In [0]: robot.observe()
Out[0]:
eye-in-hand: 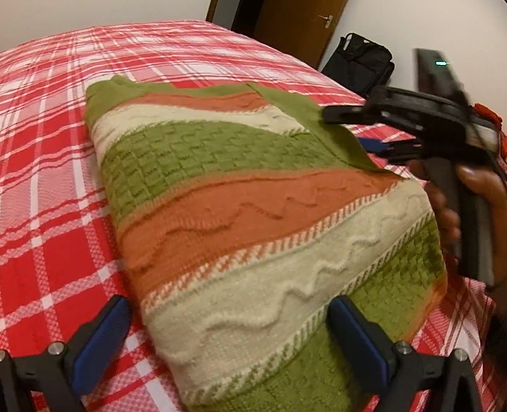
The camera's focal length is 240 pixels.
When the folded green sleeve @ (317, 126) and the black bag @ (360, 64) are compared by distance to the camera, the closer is the folded green sleeve.
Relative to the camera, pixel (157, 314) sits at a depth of 75 mm.
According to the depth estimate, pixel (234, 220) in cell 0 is 97 mm from the camera.
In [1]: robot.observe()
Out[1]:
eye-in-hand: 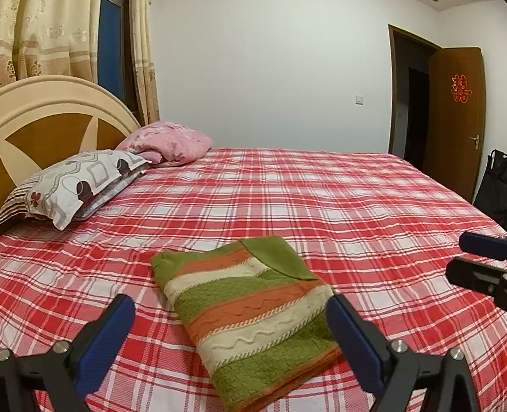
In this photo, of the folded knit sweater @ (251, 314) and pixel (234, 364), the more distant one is the folded knit sweater @ (251, 314).
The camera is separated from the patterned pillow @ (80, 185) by 526 mm.
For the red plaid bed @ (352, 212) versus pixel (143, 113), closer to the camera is the red plaid bed @ (352, 212).
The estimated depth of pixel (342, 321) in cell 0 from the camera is 90 mm.
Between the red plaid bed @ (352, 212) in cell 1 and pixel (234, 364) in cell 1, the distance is 576 mm.
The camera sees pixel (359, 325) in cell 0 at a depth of 81 mm.
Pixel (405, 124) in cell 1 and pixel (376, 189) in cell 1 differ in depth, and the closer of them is pixel (376, 189) in cell 1.
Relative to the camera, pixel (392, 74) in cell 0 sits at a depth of 1506 mm.
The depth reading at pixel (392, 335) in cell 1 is 268 mm.
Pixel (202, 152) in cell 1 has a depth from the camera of 1289 mm.
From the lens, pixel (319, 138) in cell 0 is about 201 mm away.
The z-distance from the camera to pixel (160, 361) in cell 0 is 86 mm.
